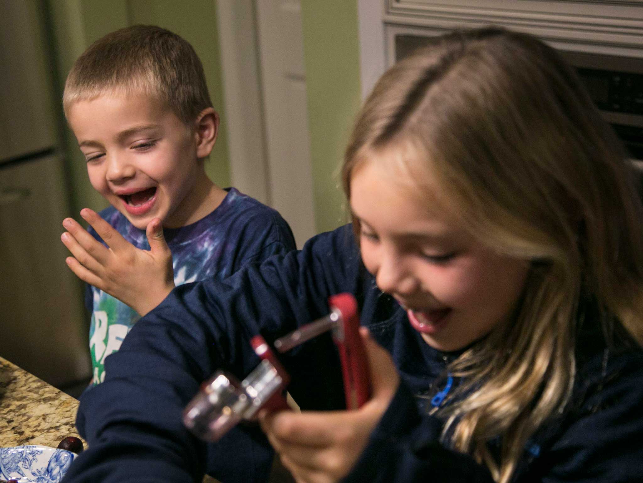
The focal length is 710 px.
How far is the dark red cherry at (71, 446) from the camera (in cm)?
77.2
